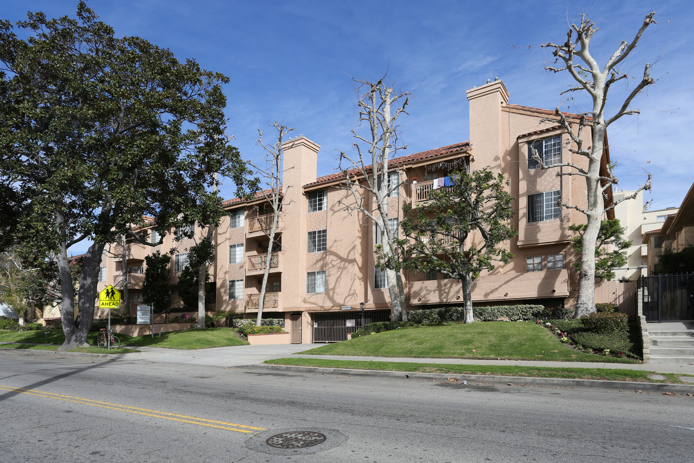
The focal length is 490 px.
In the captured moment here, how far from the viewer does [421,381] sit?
39.5 ft

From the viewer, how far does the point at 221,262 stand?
123ft

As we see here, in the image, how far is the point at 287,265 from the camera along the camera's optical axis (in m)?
32.9

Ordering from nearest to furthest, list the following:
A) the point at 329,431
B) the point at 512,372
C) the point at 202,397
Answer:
the point at 329,431 < the point at 202,397 < the point at 512,372

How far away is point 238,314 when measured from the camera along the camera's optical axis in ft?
113

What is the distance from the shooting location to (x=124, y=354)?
21.2 m

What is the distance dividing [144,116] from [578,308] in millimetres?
19473

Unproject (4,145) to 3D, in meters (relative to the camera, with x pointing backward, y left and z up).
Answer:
(-19.27, 13.40, 3.36)

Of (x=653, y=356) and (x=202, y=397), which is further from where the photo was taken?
(x=653, y=356)

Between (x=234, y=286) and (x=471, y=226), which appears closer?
(x=471, y=226)

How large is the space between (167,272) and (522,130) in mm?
28092

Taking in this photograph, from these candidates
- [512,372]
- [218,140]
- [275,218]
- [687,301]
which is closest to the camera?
[512,372]

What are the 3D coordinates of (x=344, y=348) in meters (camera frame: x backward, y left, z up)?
(-19.38, 0.11, -4.59)

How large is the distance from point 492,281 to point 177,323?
21048 mm

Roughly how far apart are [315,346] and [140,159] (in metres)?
12.3

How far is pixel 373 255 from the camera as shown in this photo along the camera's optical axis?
2928cm

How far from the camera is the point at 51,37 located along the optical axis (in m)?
21.3

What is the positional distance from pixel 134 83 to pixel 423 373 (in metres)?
17.0

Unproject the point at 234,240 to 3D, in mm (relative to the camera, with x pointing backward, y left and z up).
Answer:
(-37031, 8439, -653)

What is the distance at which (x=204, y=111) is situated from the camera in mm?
22594

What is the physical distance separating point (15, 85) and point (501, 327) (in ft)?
71.9

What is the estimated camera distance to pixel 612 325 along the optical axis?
1599 centimetres

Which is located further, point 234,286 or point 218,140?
point 234,286
